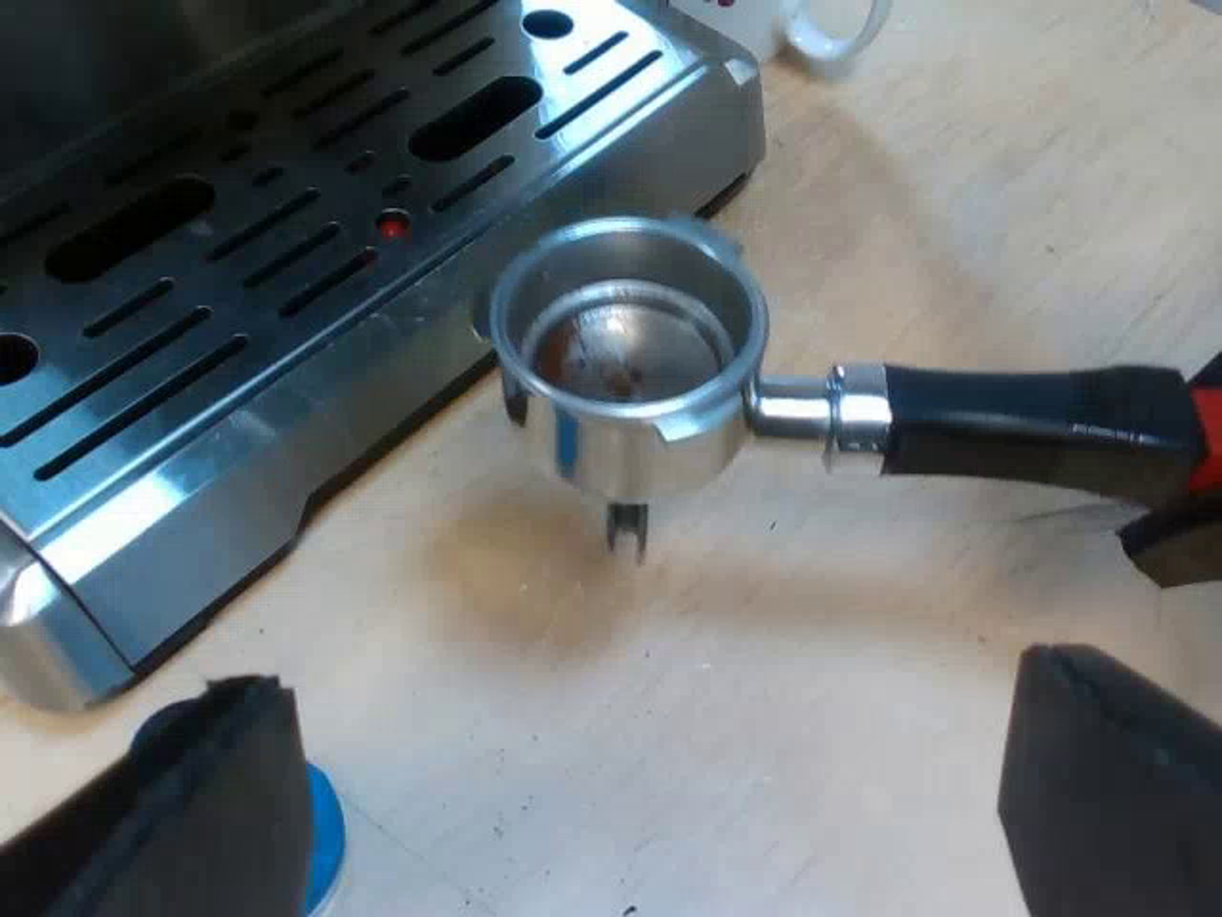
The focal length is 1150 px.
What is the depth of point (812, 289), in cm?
43.9
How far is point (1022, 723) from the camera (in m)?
0.116
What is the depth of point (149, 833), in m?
0.085
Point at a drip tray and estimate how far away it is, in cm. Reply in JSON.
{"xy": [243, 285], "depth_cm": 34.0}
